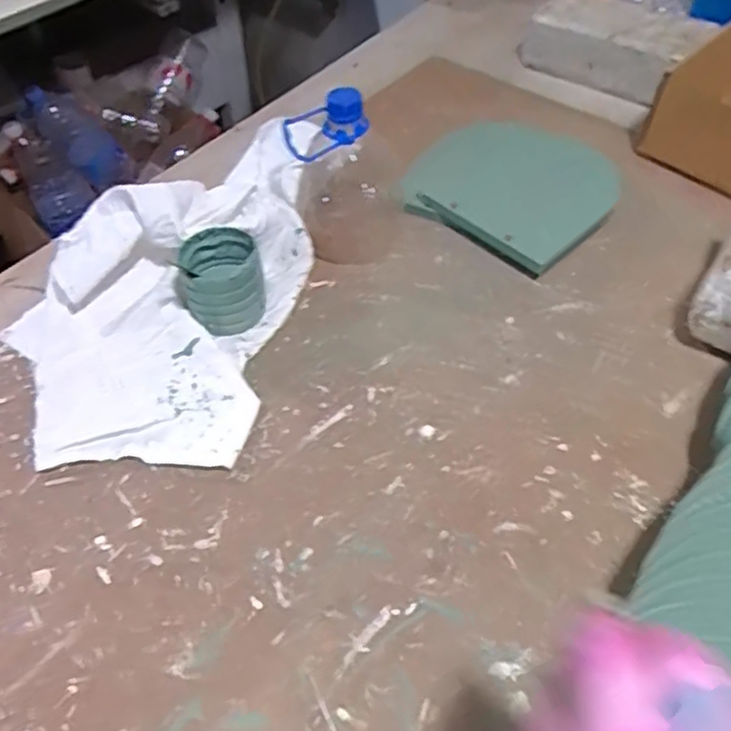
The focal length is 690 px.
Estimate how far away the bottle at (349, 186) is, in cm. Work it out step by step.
Endpoints: (331, 90), (365, 263)
Actual size ≈ 15.4 cm
Size in the image = sqrt((365 - 331)^2 + (263 - 90)^2) = 176 px
Depth = focal length * actual size / size in the image = 690 * 15.4 / 176 = 60.4 cm
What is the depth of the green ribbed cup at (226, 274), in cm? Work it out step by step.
Endpoints: (220, 226), (220, 336)
Actual size ≈ 8.9 cm
Size in the image = 336 - 226 = 110 px
Depth = focal length * actual size / size in the image = 690 * 8.9 / 110 = 55.8 cm
